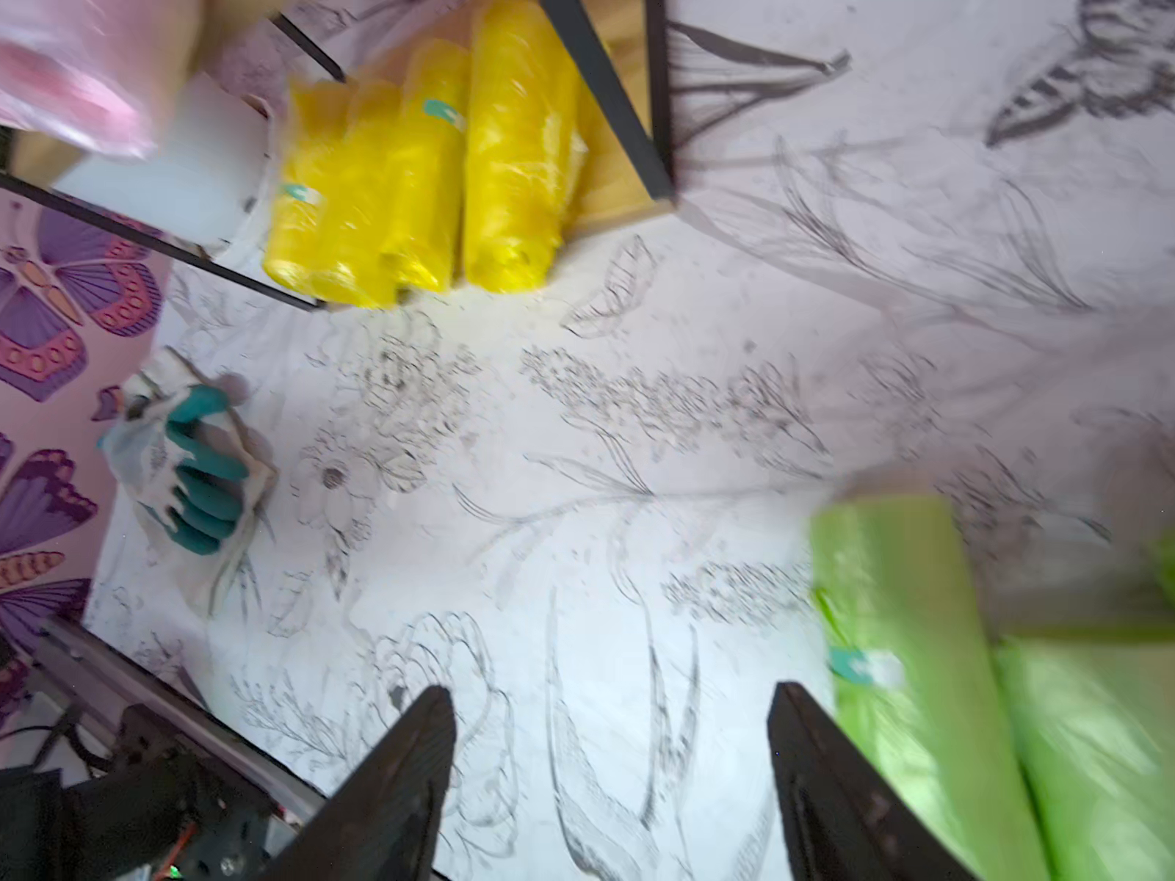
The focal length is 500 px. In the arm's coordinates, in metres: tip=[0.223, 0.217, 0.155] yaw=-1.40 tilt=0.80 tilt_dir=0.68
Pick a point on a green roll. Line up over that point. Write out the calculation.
Green roll: pixel (923, 720)
Spot straight below the gripper: (758, 617)
Gap right in the picture ≈ 0.058 m
Gap up in the picture ≈ -0.020 m
Picture right, in the arm's axes = (cos(yaw), sin(yaw)) = (cos(-1.40), sin(-1.40)) = (0.170, -0.985)
Picture up, in the arm's axes = (-sin(yaw), cos(yaw)) = (0.985, 0.170)
Move = gap right × picture right + gap up × picture up = 0.058 × (0.170, -0.985) + (-0.020) × (0.985, 0.170) = (-0.010, -0.061) m
Goal = tip + move = (0.223, 0.217) + (-0.010, -0.061) = (0.213, 0.156) m
Length of the move = √((-0.010)² + (-0.061)²) = 0.062 m
Lined up to begin with (within 0.02 m)? 0.062 ≥ 0.02, so no
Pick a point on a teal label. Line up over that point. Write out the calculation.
Teal label: pixel (438, 108)
Spot straight below the gripper: (758, 617)
Gap right in the picture ≈ -0.164 m
Gap up in the picture ≈ 0.272 m
Picture right, in the arm's axes = (cos(yaw), sin(yaw)) = (cos(-1.40), sin(-1.40)) = (0.170, -0.985)
Picture up, in the arm's axes = (-sin(yaw), cos(yaw)) = (0.985, 0.170)
Move = gap right × picture right + gap up × picture up = -0.164 × (0.170, -0.985) + 0.272 × (0.985, 0.170) = (0.240, 0.208) m
Goal = tip + move = (0.223, 0.217) + (0.240, 0.208) = (0.463, 0.425) m
Length of the move = √(0.240² + 0.208²) = 0.318 m
Lined up to begin with (within 0.02 m)? 0.318 ≥ 0.02, so no
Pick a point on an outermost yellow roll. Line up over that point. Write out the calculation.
Outermost yellow roll: pixel (521, 163)
Spot straight below the gripper: (758, 617)
Gap right in the picture ≈ -0.097 m
Gap up in the picture ≈ 0.210 m
Picture right, in the arm's axes = (cos(yaw), sin(yaw)) = (cos(-1.40), sin(-1.40)) = (0.170, -0.985)
Picture up, in the arm's axes = (-sin(yaw), cos(yaw)) = (0.985, 0.170)
Move = gap right × picture right + gap up × picture up = -0.097 × (0.170, -0.985) + 0.210 × (0.985, 0.170) = (0.190, 0.131) m
Goal = tip + move = (0.223, 0.217) + (0.190, 0.131) = (0.413, 0.348) m
Length of the move = √(0.190² + 0.131²) = 0.231 m
Lined up to begin with (within 0.02 m)? 0.231 ≥ 0.02, so no
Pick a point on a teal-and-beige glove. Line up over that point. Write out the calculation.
Teal-and-beige glove: pixel (178, 479)
Spot straight below the gripper: (758, 617)
Gap right in the picture ≈ -0.432 m
Gap up in the picture ≈ 0.074 m
Picture right, in the arm's axes = (cos(yaw), sin(yaw)) = (cos(-1.40), sin(-1.40)) = (0.170, -0.985)
Picture up, in the arm's axes = (-sin(yaw), cos(yaw)) = (0.985, 0.170)
Move = gap right × picture right + gap up × picture up = -0.432 × (0.170, -0.985) + 0.074 × (0.985, 0.170) = (-0.001, 0.438) m
Goal = tip + move = (0.223, 0.217) + (-0.001, 0.438) = (0.222, 0.655) m
Length of the move = √((-0.001)² + 0.438²) = 0.438 m
Lined up to begin with (within 0.02 m)? 0.438 ≥ 0.02, so no
